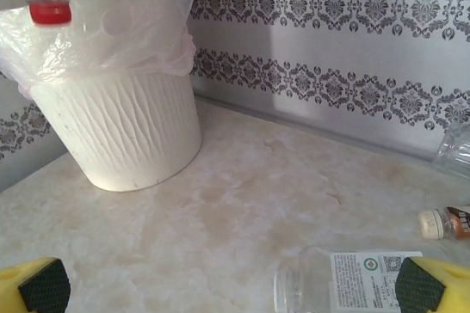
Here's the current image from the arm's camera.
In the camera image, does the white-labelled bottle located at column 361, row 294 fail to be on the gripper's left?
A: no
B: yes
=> B
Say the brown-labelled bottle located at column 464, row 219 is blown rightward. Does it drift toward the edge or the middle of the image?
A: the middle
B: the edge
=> B
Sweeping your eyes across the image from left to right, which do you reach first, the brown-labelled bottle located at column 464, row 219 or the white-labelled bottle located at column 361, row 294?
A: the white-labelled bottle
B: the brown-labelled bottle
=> A
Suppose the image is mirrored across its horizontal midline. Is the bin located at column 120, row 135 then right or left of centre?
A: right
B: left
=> B
